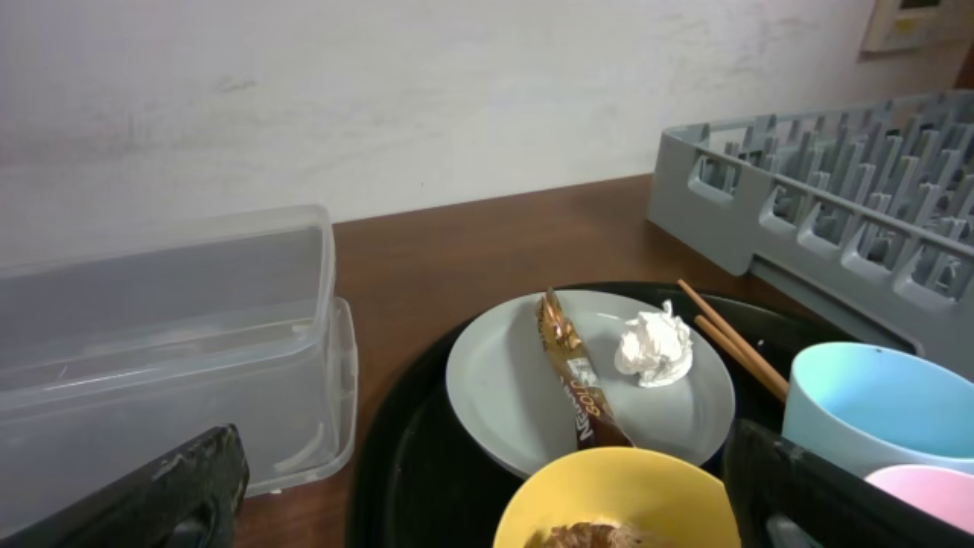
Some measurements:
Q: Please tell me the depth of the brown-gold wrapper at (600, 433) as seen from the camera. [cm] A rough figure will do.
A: Approximately 27 cm.
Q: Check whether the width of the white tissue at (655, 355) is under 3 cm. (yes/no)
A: No.
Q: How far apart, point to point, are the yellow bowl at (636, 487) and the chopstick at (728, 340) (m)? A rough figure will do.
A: Approximately 0.17 m.
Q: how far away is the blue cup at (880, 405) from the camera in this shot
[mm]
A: Approximately 244 mm.
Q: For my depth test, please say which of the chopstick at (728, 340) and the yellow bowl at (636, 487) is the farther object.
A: The chopstick.
